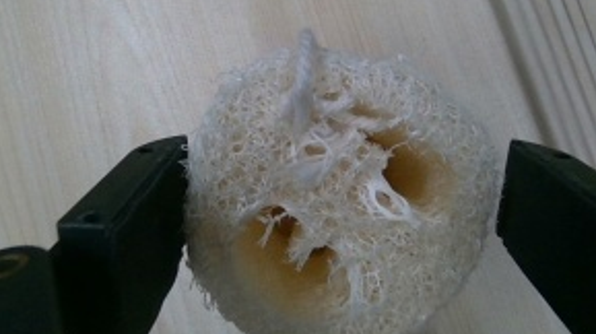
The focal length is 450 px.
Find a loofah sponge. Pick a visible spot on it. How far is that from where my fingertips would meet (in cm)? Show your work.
Where the fingertips would meet: pixel (335, 155), depth: about 11.2 cm
Loofah sponge: pixel (345, 172), depth: about 8.6 cm
Ahead = object depth - fingertip depth = 8.6 - 11.2 = -2.6 cm
Right of the fingertips: about 0.0 cm
Down from the fingertips: about 0.2 cm
Total distance = sqrt(ahead^2 + right^2 + down^2) = sqrt((-2.6)^2 + 0.0^2 + 0.2^2) = 2.6 cm
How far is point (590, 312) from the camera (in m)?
0.069
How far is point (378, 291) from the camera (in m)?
0.087
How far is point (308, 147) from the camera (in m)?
0.085
